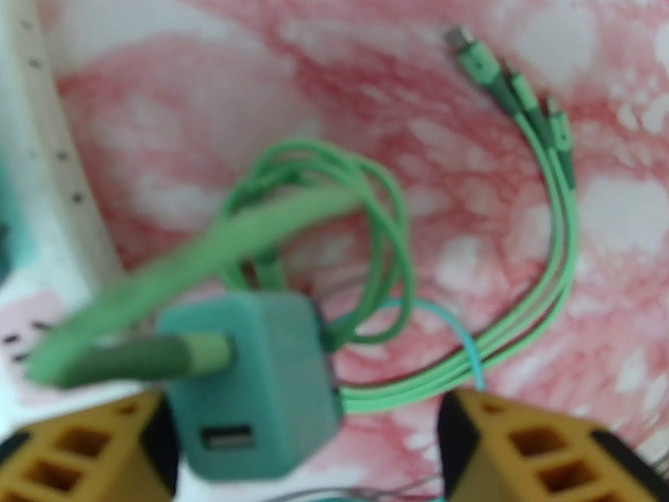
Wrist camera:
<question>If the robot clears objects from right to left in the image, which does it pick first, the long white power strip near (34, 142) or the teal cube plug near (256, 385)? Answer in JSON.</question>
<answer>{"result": "the teal cube plug"}</answer>
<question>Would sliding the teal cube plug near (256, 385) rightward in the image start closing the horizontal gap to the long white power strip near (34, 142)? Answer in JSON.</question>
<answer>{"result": "no"}</answer>
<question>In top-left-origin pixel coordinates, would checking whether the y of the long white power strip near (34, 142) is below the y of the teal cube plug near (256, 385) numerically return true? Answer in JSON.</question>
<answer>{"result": "yes"}</answer>
